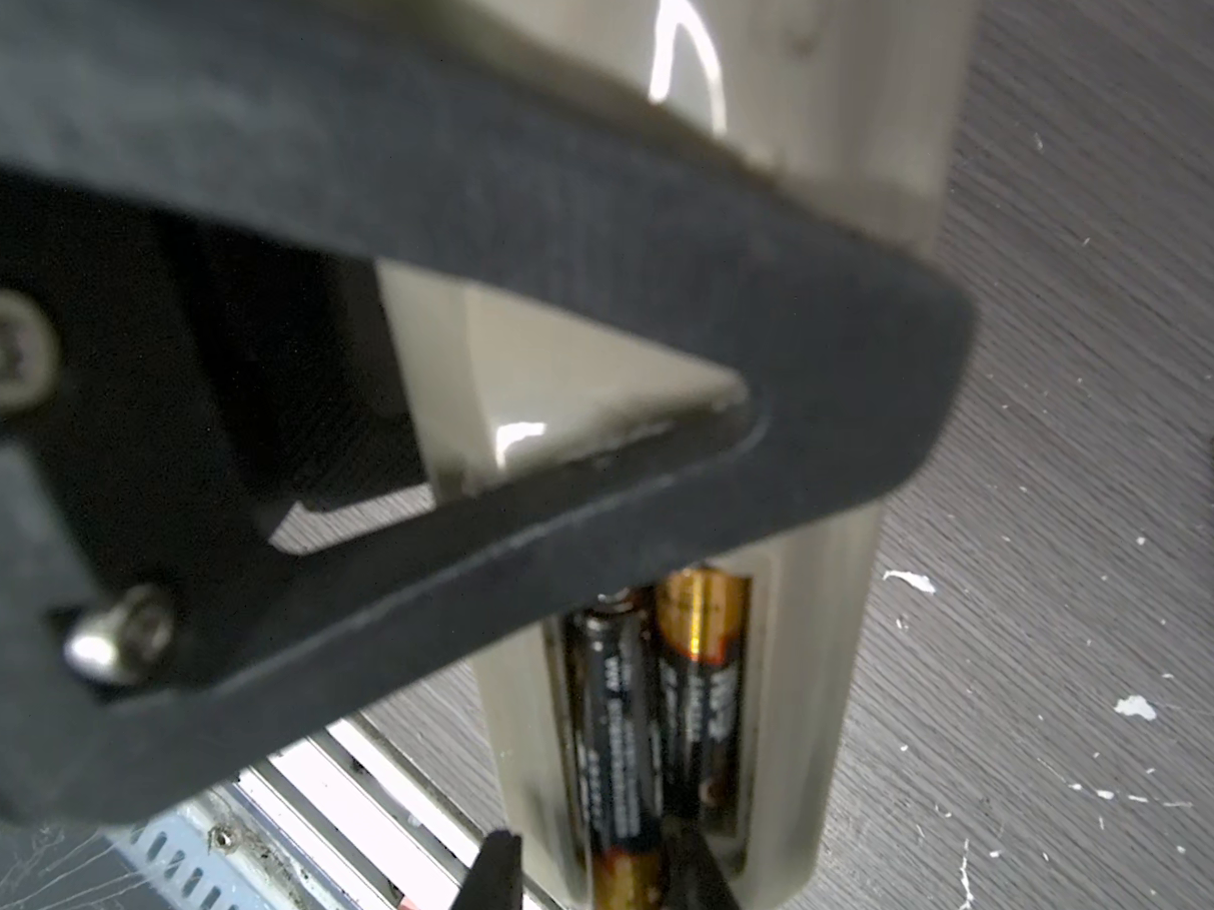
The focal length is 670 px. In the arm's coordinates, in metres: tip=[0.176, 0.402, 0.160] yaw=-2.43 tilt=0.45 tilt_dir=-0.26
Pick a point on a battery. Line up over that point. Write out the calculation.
Battery: at (612, 633)
Where the gripper would land: (590, 863)
Error right in the image ≈ 0.007 m
Error up in the image ≈ 0.036 m
Image right, in the arm's axes = (cos(yaw), sin(yaw)) = (cos(-2.43), sin(-2.43)) = (-0.757, -0.653)
Image up, in the arm's axes = (-sin(yaw), cos(yaw)) = (0.653, -0.757)
Move = error right · image right + error up · image up = 0.007 · (-0.757, -0.653) + 0.036 · (0.653, -0.757) = (0.018, -0.032) m
New position = tip + move = (0.176, 0.402) + (0.018, -0.032) = (0.194, 0.370) m
Distance to move = √(0.018² + (-0.032)²) = 0.037 m
Lined up before the move (within 0.02 m)? 0.037 ≥ 0.02, so no
